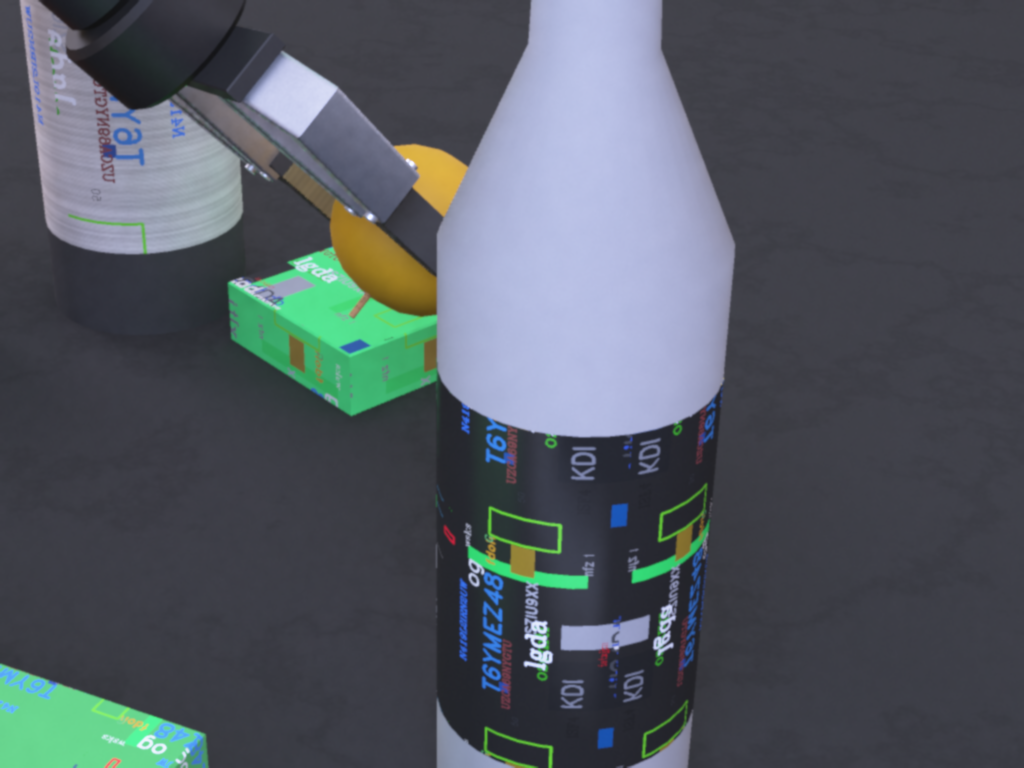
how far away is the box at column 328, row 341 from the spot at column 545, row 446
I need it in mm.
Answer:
304 mm.
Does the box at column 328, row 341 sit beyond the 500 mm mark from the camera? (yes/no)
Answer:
Yes.
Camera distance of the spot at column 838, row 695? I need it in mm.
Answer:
591 mm.
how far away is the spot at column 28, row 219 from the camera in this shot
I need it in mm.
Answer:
902 mm.
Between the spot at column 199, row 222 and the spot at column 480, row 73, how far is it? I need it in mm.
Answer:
359 mm.
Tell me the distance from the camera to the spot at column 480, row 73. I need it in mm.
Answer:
1102 mm.
